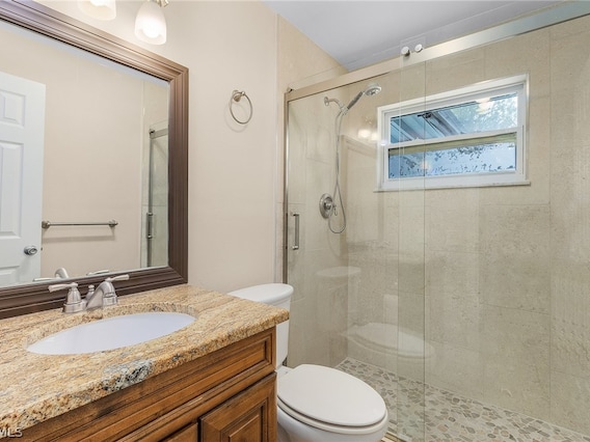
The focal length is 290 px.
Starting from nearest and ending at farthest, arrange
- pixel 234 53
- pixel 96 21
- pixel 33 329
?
pixel 33 329 → pixel 96 21 → pixel 234 53

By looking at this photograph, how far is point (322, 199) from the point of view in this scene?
2.13 m

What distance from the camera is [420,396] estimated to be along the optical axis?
5.61 ft

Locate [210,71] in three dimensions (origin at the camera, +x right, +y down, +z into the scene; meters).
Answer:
(-0.43, -0.76, 1.48)

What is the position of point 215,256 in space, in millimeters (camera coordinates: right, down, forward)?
(-419, 187, 1520)

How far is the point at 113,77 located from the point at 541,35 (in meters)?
2.20

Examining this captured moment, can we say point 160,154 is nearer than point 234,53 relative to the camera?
Yes

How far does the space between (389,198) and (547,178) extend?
2.80 ft

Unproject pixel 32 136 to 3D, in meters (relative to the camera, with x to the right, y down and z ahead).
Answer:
(-0.85, -0.27, 0.91)

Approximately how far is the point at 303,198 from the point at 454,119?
113cm

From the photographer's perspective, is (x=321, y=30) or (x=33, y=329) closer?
(x=33, y=329)

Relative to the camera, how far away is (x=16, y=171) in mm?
872

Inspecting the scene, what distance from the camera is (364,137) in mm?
2092

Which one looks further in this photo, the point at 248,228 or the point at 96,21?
the point at 248,228

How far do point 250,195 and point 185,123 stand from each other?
22.2 inches

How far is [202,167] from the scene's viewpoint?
4.74 feet

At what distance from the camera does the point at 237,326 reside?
78 cm

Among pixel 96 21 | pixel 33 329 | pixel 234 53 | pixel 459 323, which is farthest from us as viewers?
pixel 459 323

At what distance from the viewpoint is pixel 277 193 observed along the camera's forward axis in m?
1.94

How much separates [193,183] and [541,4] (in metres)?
2.28

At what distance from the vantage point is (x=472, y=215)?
1.95 meters

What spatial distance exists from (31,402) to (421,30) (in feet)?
8.72

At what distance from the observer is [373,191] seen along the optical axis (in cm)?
212
